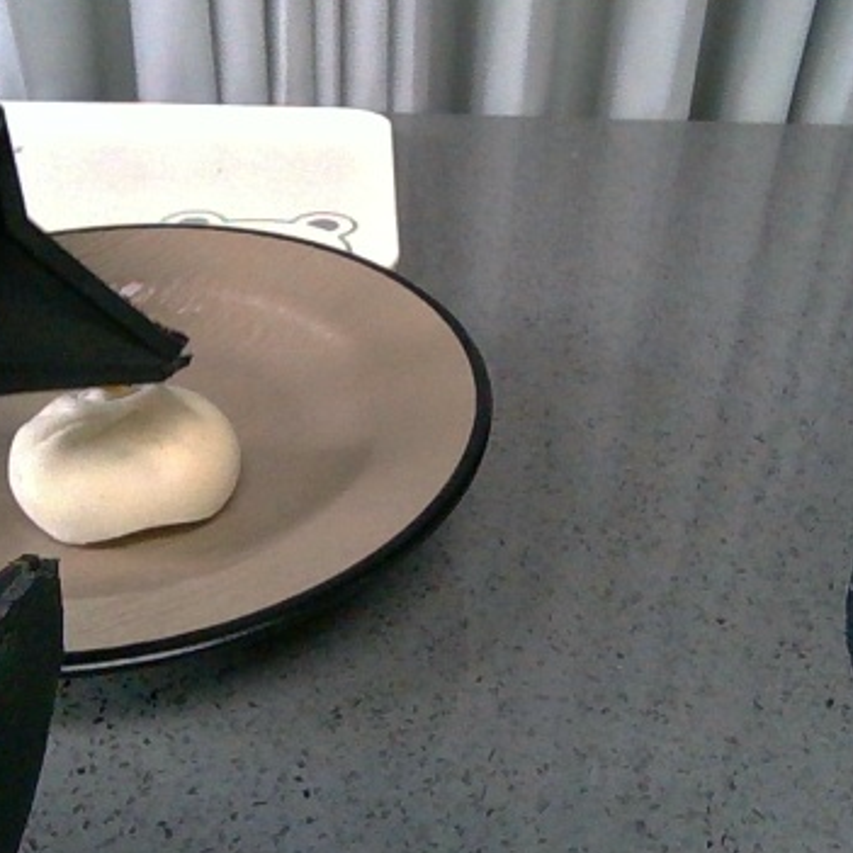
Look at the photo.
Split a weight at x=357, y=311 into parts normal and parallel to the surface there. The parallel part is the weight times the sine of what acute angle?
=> 30 deg
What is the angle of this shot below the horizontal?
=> 34 deg
